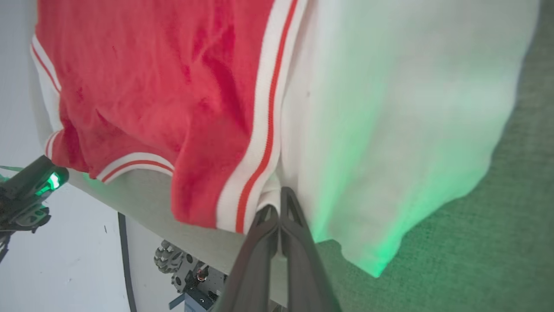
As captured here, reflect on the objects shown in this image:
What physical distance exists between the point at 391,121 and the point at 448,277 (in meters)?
0.07

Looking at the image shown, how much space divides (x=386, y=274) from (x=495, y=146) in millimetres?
74

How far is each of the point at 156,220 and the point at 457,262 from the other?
218 millimetres

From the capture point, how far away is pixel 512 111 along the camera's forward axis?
64 millimetres

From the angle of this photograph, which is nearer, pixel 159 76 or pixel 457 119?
pixel 457 119

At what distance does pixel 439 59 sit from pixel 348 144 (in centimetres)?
4.2

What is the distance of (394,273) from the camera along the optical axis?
0.338 ft

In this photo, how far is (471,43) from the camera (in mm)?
65

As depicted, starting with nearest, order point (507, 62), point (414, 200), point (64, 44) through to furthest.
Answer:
point (507, 62) → point (414, 200) → point (64, 44)

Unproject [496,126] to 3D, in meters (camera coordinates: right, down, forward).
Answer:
(0.073, -0.009, 0.068)

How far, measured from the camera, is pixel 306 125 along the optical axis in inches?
3.59

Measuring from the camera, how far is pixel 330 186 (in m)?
0.09

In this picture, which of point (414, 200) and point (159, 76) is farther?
point (159, 76)

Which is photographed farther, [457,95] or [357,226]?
[357,226]

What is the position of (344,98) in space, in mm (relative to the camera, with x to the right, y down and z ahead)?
(27, -22, 85)

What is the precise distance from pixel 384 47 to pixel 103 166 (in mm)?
245

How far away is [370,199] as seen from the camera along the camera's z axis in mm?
94

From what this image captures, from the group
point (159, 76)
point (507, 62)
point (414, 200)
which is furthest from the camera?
point (159, 76)

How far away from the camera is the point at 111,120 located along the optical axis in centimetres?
17.1

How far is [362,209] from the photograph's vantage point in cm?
9.6

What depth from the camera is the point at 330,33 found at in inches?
2.97

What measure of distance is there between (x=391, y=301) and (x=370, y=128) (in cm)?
8.8

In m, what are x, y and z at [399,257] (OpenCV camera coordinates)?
(0.058, 0.049, 0.100)
